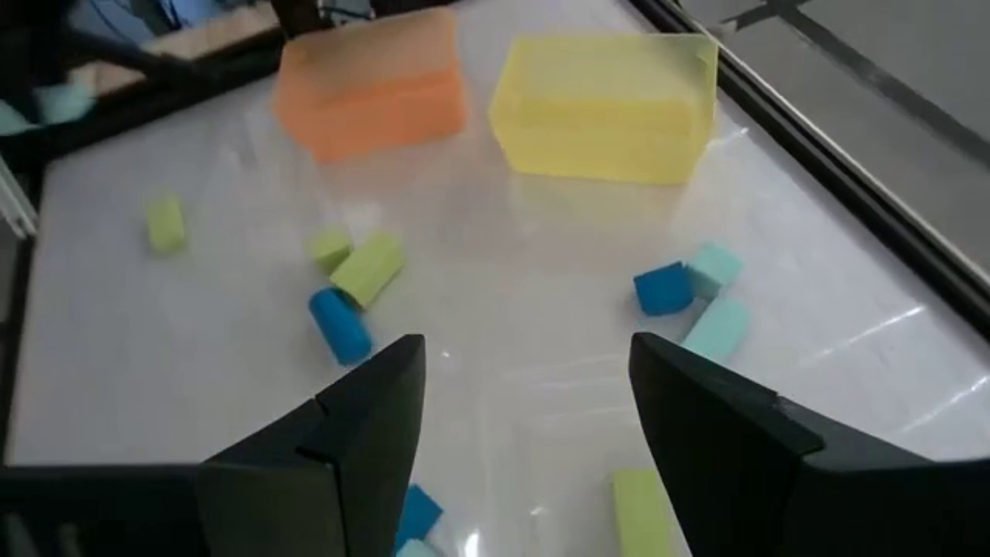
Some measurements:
Dragging a cursor across the photo from the right edge to the left edge, which would it pass first, the yellow-green block seen at (x=365, y=271) or the blue block seen at (x=665, y=293)?
The blue block
If this photo were flipped vertically, which side of the yellow-green block seen at (x=365, y=271) would the blue block seen at (x=665, y=293) appear on, right or left?
Right
